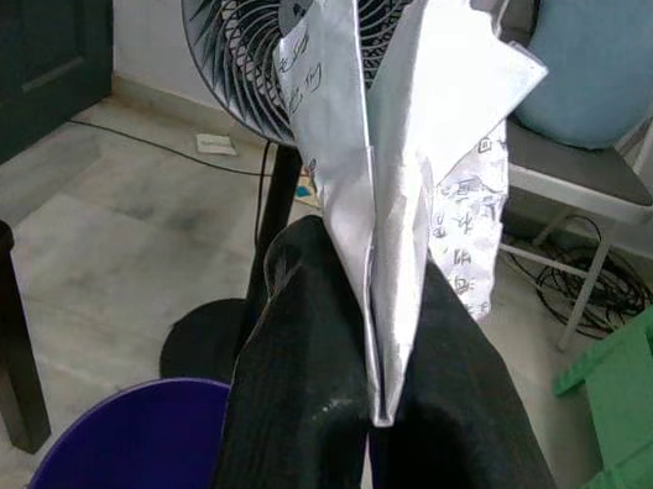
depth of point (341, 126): 2.9 inches
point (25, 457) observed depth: 29.7 inches
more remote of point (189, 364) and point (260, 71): point (189, 364)
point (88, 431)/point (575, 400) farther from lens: point (575, 400)
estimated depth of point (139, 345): 36.4 inches
